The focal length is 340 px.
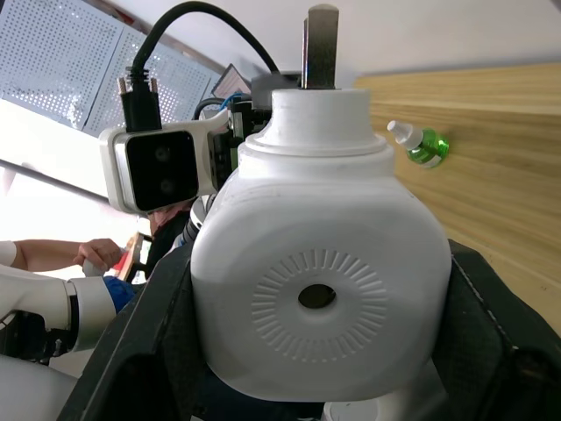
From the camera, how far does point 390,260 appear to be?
0.231ft

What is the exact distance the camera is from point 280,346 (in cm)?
7.8

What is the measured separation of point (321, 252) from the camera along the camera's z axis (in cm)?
7.0

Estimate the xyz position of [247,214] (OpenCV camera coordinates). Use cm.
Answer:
(-0.7, 0.0, 6.8)

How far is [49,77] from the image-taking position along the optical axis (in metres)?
1.15

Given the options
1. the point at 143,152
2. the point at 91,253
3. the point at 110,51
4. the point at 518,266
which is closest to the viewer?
the point at 143,152

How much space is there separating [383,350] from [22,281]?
0.33 metres

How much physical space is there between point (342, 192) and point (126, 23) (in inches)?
54.67

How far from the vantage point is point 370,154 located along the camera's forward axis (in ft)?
0.24

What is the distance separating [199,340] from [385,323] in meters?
0.04

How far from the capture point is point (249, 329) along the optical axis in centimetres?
7.6

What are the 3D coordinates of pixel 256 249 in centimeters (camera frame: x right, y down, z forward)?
(-0.5, 0.7, 6.9)

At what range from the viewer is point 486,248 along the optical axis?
1.047 feet

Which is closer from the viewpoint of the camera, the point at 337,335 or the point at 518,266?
the point at 337,335

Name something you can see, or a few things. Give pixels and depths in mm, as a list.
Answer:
- spare green bottle [420, 144]: 402 mm

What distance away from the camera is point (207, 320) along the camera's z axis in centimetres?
7.5

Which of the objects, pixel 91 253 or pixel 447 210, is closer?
pixel 447 210

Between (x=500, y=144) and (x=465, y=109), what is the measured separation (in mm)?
79
